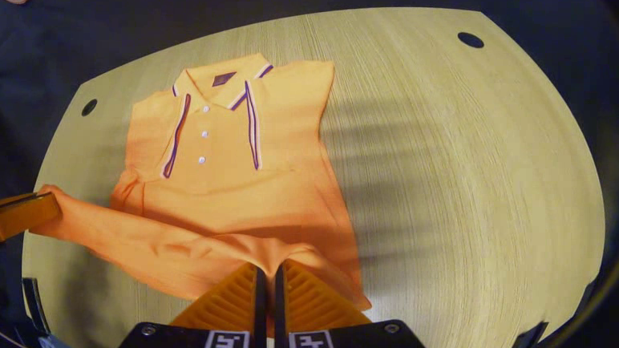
From the lens, the shirt located at (231, 182) is about 284mm away.
The estimated depth of the table located at (471, 182) from the camera is 249mm.
Between pixel (104, 47) and pixel (414, 112), the one that lies farther from the camera is pixel (104, 47).
Of the two, pixel (332, 283) and pixel (359, 188), the farther is pixel (359, 188).
The z-distance from the camera to pixel (371, 254) is 235mm.
